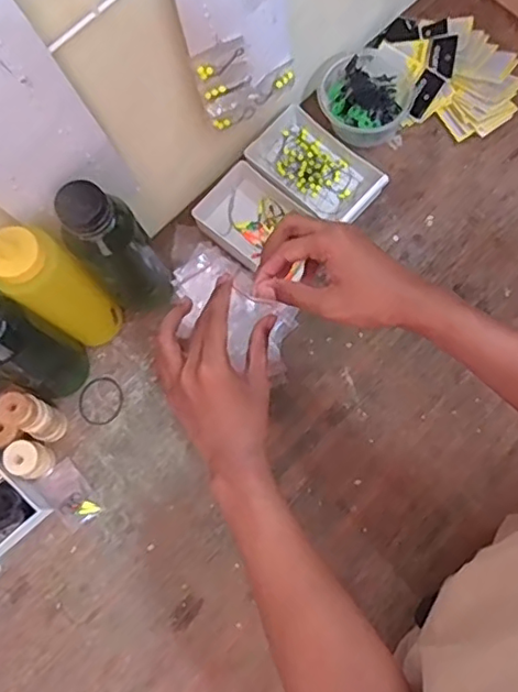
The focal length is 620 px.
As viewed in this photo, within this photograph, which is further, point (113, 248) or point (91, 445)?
point (91, 445)

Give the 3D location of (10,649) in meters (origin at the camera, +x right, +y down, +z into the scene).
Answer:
(-0.232, 0.289, 0.607)

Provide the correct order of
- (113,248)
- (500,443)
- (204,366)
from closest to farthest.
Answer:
(204,366)
(113,248)
(500,443)

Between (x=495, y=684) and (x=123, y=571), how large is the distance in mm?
404

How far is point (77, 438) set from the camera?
653 mm

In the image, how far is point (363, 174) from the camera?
69.2cm

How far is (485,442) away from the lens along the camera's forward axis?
0.61 m

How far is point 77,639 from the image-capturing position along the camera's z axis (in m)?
0.60

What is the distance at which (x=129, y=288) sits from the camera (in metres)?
0.61

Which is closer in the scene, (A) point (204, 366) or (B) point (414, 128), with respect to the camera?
(A) point (204, 366)

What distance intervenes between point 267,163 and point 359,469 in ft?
1.17

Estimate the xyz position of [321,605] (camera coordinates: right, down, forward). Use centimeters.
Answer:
(4.3, 17.3, 40.5)

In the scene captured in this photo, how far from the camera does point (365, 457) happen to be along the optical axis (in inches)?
24.48

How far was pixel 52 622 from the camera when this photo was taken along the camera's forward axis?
609 mm

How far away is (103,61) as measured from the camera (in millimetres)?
505

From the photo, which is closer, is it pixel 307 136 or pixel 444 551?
pixel 444 551

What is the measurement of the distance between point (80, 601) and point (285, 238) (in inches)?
15.81

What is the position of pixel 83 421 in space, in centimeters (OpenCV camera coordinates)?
(-17.8, 7.9, 65.7)

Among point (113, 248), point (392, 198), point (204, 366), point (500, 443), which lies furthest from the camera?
point (392, 198)

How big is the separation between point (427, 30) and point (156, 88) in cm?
34.2

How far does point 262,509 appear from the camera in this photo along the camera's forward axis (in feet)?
1.50

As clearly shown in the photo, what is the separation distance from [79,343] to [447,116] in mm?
474

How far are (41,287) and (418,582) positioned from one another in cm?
43.9
